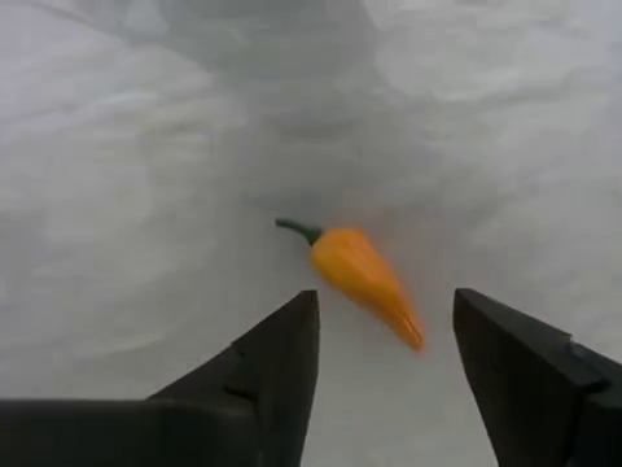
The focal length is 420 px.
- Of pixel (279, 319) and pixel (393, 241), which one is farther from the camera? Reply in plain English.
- Pixel (393, 241) is farther.
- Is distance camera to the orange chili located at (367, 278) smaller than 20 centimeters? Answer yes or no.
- Yes
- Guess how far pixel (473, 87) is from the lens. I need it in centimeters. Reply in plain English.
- Roughly 10.8 centimeters from the viewpoint.
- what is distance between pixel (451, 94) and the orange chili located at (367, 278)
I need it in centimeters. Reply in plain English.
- About 5.4 centimeters apart.
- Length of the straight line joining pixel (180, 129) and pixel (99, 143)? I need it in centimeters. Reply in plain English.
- It comes to 2.2 centimeters.
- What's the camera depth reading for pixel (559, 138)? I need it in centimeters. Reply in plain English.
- 11.3 centimeters.
